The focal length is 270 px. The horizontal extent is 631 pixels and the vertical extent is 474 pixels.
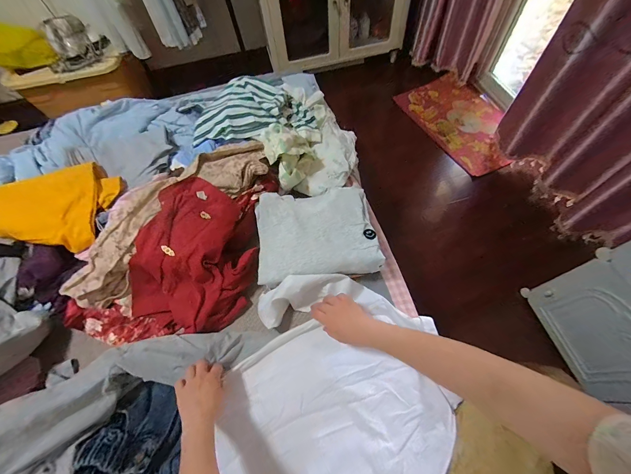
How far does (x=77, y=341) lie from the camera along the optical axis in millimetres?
658

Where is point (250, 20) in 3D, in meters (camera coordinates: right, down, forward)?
(-0.397, -1.319, 1.656)

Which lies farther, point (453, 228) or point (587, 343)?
point (453, 228)

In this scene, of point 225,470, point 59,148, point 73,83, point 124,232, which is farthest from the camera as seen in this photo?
point 73,83

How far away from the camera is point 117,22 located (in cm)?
145.1

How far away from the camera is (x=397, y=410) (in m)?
0.530

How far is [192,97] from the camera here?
1.038m

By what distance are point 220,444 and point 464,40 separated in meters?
2.108

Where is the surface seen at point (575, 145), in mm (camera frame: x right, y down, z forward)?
(1083, -382, 1135)

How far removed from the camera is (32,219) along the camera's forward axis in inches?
27.37

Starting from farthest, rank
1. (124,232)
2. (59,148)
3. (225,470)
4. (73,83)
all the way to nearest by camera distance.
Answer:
(73,83) > (59,148) > (124,232) > (225,470)

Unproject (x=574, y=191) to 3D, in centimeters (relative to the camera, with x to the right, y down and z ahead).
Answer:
(118.3, -20.9, 124.2)

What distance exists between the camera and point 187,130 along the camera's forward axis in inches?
36.85

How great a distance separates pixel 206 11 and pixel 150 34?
0.347 m

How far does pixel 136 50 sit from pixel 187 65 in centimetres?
26.1

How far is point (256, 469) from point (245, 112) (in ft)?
2.857

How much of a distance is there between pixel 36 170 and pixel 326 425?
1.023m

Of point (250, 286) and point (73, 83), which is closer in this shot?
point (250, 286)

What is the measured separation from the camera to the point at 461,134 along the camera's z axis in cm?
152.2

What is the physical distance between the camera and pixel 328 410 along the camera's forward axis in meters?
0.536

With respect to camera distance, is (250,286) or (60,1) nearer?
(250,286)

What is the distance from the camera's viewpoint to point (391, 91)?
2.017m

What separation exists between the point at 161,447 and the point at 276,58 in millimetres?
1949
